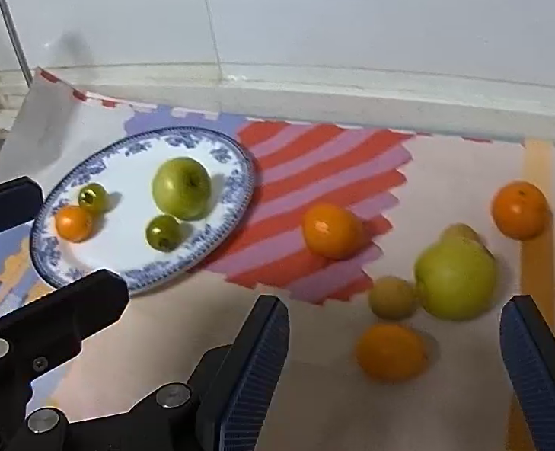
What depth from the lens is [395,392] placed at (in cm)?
24.4

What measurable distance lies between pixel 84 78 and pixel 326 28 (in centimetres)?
35.2

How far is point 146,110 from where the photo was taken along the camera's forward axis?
517 millimetres

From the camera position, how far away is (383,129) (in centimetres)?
40.8

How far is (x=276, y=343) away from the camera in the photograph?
0.113m

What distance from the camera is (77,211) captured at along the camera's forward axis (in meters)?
0.383

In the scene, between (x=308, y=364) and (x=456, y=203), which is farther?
(x=456, y=203)

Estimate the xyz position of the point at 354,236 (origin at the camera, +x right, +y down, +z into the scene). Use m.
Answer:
(0.051, 0.007, 0.307)

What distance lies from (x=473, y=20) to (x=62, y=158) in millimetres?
472

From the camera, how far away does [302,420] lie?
24.5cm

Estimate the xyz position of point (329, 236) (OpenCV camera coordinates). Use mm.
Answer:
(34, 7, 305)

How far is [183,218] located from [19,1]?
45.6 centimetres

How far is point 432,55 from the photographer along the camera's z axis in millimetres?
363

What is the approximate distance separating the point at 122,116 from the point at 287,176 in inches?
9.59

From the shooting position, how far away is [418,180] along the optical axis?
14.44 inches

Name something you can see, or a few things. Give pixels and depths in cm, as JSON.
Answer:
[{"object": "plate", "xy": [236, 181], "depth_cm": 39.5}]

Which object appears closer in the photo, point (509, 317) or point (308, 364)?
point (509, 317)

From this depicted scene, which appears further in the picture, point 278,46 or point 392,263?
point 278,46
